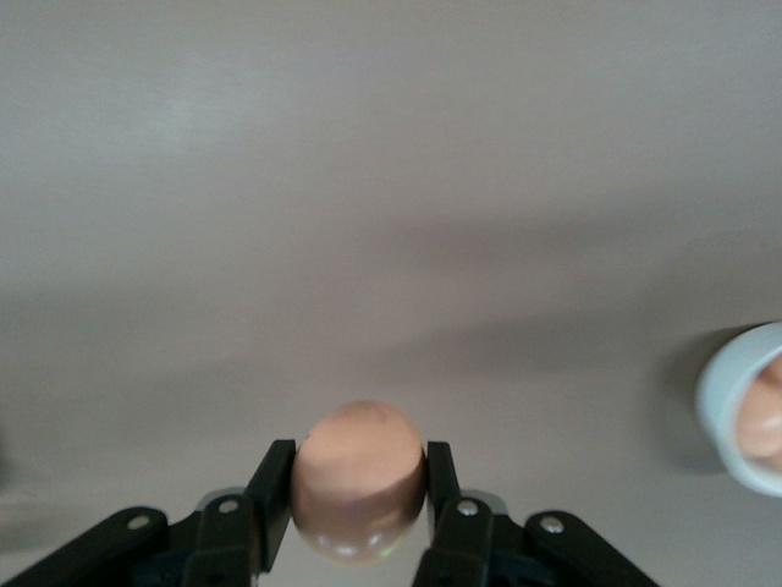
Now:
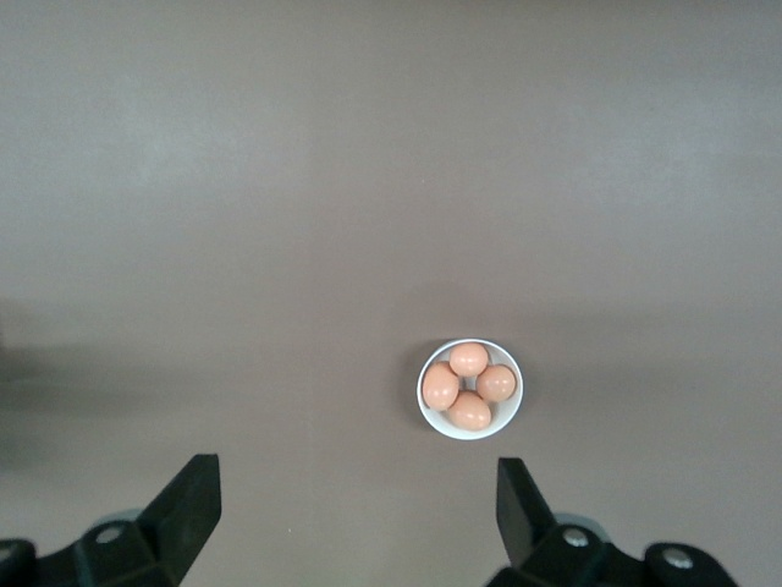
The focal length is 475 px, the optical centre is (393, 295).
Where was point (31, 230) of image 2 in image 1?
[13, 249]
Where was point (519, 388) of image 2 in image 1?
out of view
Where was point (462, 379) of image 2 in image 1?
out of view
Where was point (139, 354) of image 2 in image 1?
[234, 424]
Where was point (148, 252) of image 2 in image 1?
[221, 255]
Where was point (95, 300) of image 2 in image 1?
[146, 350]
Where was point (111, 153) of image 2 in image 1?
[124, 83]
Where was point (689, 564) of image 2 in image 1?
on the gripper
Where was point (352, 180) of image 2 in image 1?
[574, 63]
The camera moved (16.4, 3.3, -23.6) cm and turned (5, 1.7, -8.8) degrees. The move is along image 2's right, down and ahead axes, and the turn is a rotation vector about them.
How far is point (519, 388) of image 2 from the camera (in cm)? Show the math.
In image 1: out of view, so can't triangulate
Depth by eye ≈ 53.6 cm
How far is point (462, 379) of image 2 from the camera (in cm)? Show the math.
In image 1: out of view, so can't triangulate
Depth by eye ≈ 54.7 cm
